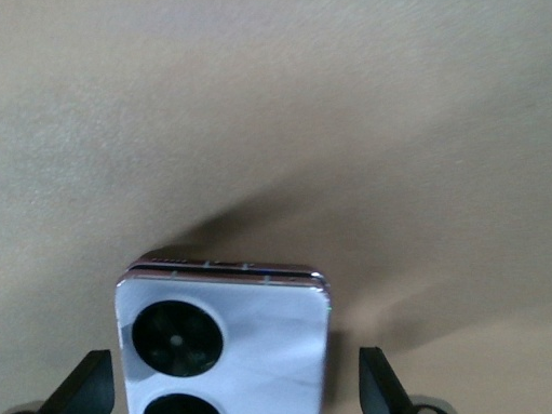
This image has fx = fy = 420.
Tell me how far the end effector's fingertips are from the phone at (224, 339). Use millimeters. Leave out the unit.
25
